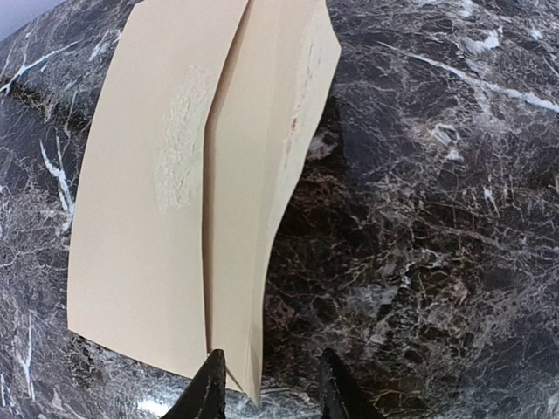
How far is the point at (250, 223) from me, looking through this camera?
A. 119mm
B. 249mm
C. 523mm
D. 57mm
A
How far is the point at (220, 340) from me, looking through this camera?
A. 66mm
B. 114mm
B
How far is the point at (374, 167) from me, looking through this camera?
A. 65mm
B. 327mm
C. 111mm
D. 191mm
C
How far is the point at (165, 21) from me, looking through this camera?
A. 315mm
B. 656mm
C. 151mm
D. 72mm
C
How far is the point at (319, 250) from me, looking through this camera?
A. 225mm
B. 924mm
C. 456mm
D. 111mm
D
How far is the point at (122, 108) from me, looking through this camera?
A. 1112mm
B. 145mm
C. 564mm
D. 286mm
B
